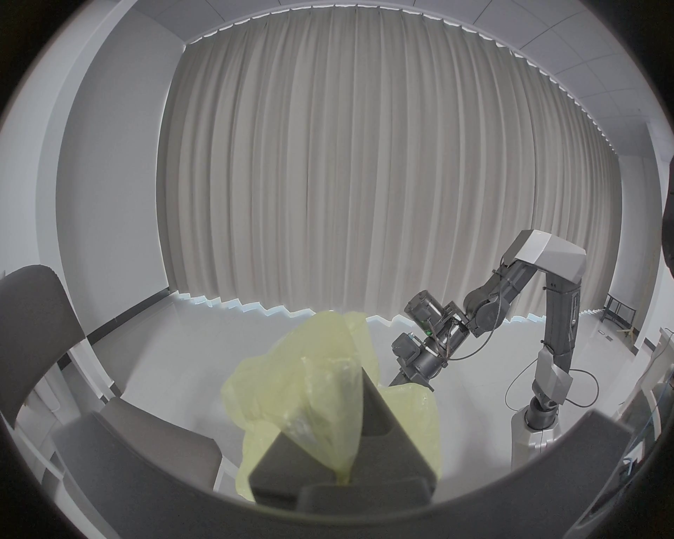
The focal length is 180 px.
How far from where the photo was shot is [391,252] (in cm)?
126.5

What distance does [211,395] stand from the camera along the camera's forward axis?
0.679m

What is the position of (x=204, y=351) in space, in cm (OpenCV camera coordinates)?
(-86.2, 52.1, 95.2)

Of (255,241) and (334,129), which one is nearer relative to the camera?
(334,129)

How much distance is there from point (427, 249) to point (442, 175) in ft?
1.756

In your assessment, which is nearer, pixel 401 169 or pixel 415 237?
pixel 401 169

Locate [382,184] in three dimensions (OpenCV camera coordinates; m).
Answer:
(0.295, -0.568, 1.118)

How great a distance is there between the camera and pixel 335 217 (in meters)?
1.239

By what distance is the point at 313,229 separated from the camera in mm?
1268

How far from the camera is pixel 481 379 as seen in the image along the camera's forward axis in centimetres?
81.0

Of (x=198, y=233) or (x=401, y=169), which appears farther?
(x=198, y=233)

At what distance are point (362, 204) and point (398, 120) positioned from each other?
2.112ft

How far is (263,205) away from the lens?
1215mm

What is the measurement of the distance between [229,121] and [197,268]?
4.244 ft

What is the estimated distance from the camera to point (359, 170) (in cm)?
111.9

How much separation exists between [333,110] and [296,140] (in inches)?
13.10

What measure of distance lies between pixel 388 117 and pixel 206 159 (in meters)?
1.429

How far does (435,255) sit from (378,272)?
44.1 centimetres

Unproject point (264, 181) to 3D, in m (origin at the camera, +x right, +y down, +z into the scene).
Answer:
(-0.526, -0.637, 1.165)

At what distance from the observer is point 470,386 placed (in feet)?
2.574

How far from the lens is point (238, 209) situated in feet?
4.085
